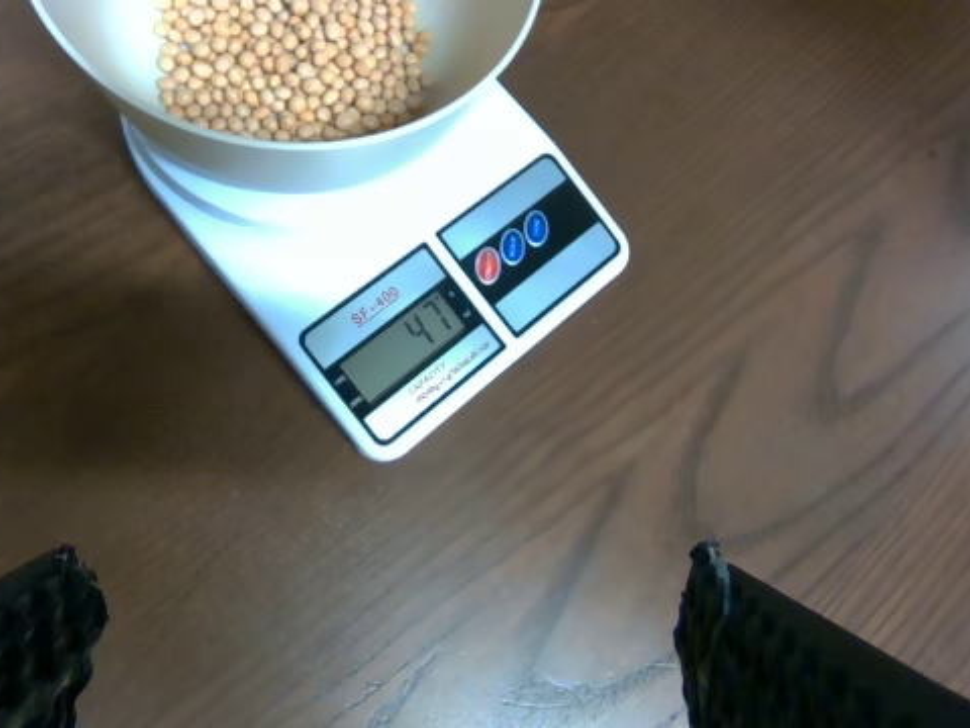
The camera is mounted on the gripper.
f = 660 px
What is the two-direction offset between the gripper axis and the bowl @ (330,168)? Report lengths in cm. Shift 2.0cm to the left and 3.7cm up.
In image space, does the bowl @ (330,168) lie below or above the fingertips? The bowl @ (330,168) appears above the fingertips in the picture.
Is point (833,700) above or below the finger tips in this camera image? Point (833,700) appears below the finger tips in the camera image.
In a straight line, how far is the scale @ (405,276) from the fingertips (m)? roughly 0.188m
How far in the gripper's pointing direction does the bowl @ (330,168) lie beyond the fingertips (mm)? About 139mm, forward only.
